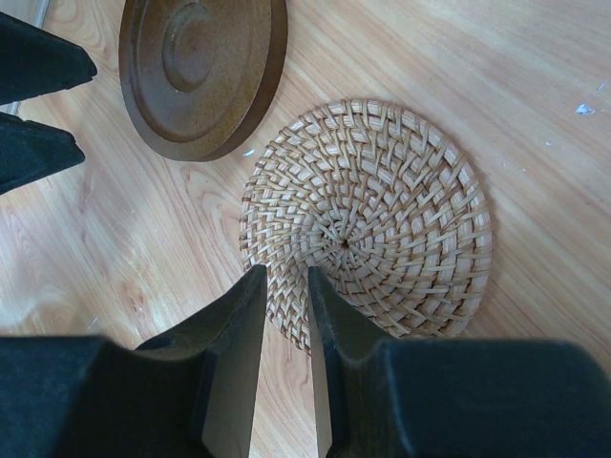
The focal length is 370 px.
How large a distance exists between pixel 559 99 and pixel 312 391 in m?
0.145

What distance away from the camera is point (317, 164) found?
14.9 centimetres

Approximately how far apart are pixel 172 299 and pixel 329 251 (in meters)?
0.117

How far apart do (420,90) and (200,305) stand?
154 mm

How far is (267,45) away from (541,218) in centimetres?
11.8

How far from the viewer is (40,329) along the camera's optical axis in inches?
13.15

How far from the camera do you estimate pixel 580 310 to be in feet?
0.354

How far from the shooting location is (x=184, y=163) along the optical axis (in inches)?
7.91

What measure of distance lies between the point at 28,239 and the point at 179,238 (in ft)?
0.704

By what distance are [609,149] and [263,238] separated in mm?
126

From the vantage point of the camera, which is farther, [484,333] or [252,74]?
[252,74]

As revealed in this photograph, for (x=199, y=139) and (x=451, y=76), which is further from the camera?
(x=199, y=139)

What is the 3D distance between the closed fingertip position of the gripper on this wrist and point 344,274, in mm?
23

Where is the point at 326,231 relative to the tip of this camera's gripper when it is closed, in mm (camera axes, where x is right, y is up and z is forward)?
(16, 18, 1)

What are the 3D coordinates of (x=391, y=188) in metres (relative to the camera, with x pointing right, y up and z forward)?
(0.032, 0.014, 0.132)

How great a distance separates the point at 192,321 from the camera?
90mm

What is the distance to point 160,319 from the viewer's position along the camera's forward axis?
22.8 cm

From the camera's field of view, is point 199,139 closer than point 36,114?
Yes

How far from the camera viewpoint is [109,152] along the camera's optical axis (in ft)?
0.793

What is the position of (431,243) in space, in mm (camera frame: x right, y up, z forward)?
(44, -6, 126)

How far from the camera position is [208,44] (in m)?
0.173

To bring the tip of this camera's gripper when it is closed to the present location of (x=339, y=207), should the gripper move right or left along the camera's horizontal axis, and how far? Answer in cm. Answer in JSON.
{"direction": "right", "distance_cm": 2.1}

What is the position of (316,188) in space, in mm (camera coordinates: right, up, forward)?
(6, 15, 150)

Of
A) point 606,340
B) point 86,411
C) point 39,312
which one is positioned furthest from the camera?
point 39,312

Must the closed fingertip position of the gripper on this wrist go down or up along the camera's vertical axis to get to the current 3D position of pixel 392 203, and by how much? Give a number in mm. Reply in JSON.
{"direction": "up", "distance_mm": 28}

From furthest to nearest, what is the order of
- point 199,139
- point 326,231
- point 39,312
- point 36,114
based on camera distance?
point 39,312, point 36,114, point 199,139, point 326,231

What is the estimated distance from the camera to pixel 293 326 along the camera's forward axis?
16.7 centimetres
